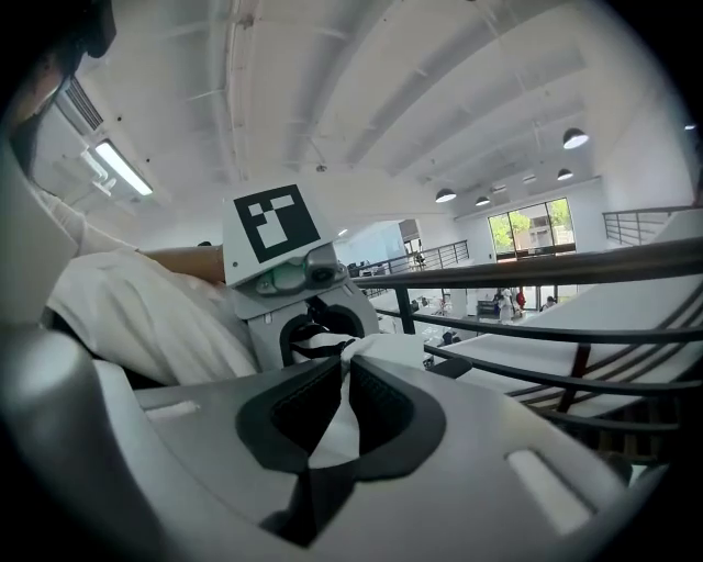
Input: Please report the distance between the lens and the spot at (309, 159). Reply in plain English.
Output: About 3.04 m from the camera.
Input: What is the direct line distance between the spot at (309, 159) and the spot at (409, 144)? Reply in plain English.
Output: The distance is about 2.29 m.
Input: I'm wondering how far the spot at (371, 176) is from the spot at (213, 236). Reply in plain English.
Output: That's roughly 4.07 m.
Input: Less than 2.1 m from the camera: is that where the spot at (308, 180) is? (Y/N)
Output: N
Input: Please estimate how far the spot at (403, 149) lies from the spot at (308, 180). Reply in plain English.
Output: Straight line: 2.39 m.
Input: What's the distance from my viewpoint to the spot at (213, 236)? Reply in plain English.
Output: The depth is 2.81 m.
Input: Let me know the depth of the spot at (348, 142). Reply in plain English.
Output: 2.79 m.
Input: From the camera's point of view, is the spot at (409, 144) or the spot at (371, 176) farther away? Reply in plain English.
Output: The spot at (371, 176) is further away.
